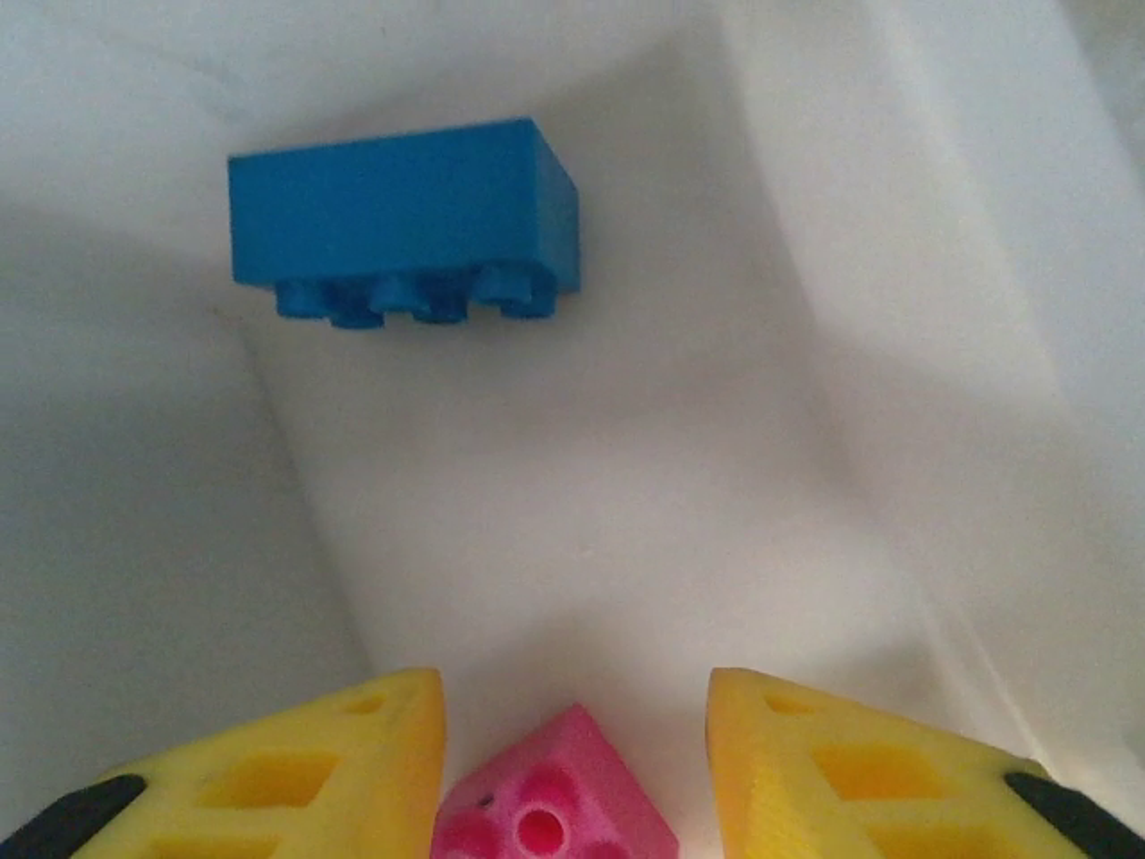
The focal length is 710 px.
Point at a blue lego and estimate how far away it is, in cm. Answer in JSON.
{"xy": [423, 224], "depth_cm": 9.7}
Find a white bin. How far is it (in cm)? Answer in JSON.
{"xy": [820, 442], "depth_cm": 12.0}
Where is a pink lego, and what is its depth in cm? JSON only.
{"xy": [559, 795], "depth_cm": 10.8}
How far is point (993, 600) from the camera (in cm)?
11.7
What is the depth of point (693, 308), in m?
0.123
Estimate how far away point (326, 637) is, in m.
0.134
